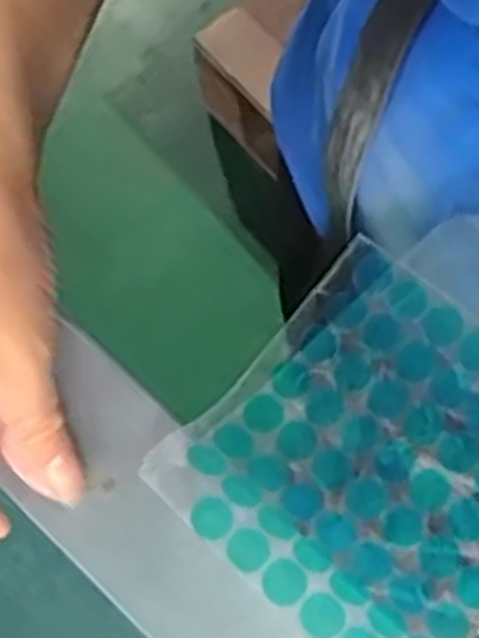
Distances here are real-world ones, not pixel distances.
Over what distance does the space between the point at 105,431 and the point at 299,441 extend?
0.215 feet

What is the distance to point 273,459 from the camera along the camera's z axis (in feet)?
0.966

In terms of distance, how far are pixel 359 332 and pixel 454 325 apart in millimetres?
28

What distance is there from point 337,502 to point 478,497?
0.039 meters

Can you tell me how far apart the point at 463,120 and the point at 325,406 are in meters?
0.134

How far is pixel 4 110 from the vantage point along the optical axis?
0.904 ft

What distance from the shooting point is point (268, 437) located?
29.7 cm

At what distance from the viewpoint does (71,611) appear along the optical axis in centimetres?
44.0

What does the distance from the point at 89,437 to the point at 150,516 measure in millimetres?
31

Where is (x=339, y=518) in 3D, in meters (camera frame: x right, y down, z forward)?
(0.028, 0.056, 0.285)

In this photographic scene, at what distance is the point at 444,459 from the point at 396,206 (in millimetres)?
155

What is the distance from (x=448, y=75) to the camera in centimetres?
37.1

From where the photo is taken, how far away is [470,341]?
0.949 feet

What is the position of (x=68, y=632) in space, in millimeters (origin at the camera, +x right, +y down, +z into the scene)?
(-71, 132, 437)

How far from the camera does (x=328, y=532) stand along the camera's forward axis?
28.3 centimetres

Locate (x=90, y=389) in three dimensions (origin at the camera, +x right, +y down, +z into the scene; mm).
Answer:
(-46, 22, 327)

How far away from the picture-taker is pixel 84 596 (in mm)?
442

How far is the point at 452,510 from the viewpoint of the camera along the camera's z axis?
277 millimetres
